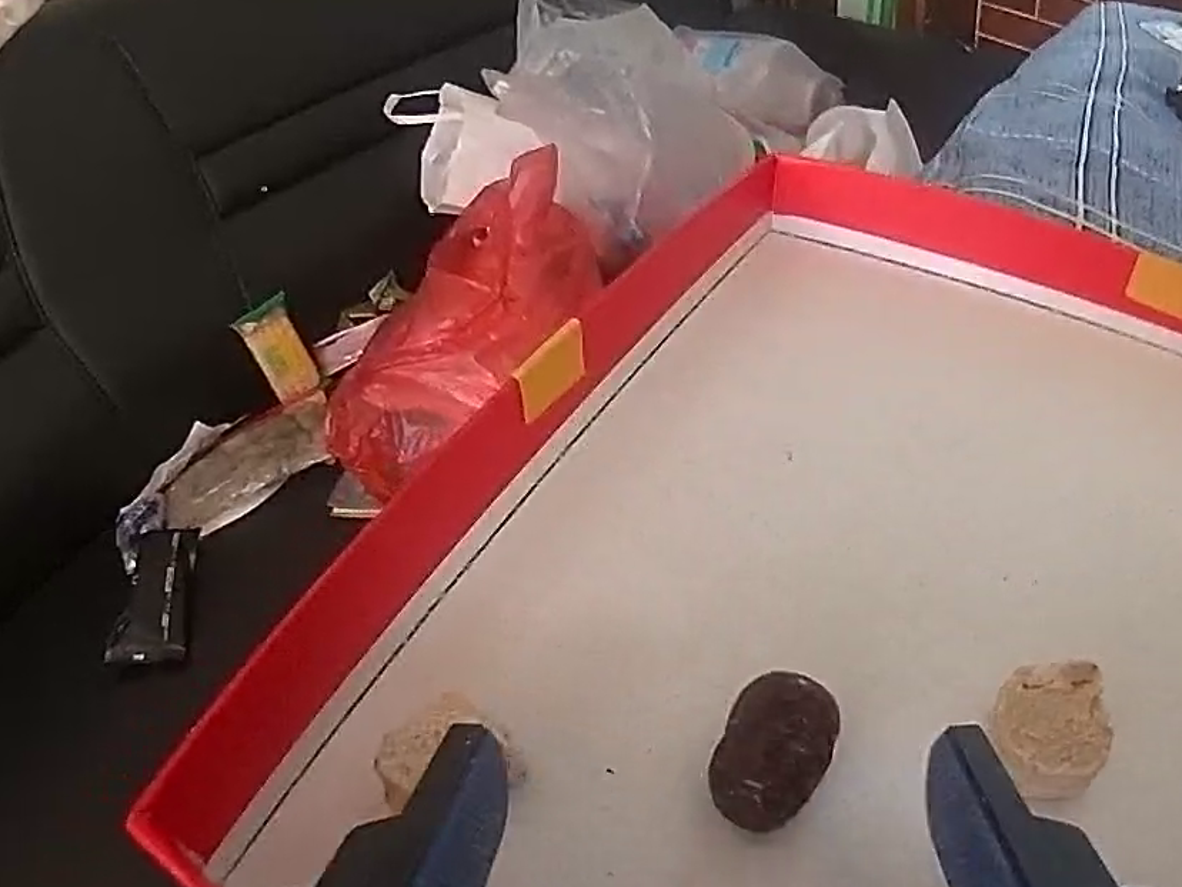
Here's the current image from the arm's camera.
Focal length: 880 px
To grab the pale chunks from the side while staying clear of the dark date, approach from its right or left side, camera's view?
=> right
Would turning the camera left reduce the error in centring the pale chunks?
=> no
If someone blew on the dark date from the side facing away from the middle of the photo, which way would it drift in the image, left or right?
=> left
